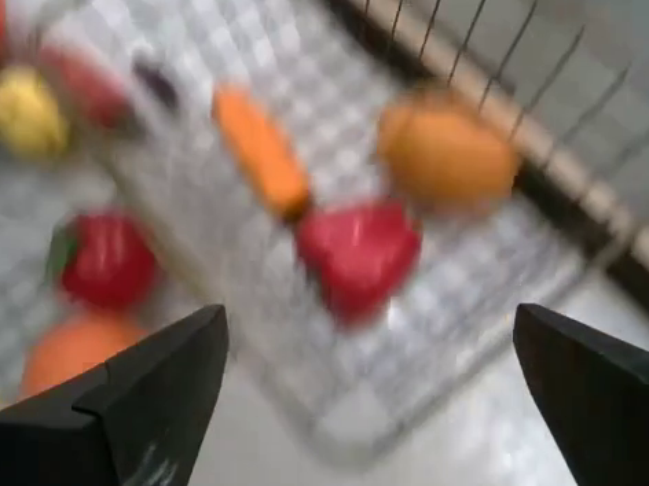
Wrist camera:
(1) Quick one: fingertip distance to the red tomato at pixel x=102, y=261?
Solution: 22.3cm
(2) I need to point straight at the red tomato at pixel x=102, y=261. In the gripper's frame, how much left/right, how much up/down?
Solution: left by 15.0cm, then down by 4.7cm
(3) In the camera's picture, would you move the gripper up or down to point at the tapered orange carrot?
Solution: up
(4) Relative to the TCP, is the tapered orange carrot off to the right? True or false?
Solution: false
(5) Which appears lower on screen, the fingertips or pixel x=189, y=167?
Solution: the fingertips
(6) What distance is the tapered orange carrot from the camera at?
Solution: 31.3cm
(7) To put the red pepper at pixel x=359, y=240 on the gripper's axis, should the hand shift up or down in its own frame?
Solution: down
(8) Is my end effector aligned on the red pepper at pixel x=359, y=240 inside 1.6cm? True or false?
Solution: false
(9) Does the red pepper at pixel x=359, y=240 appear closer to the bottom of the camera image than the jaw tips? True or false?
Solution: false
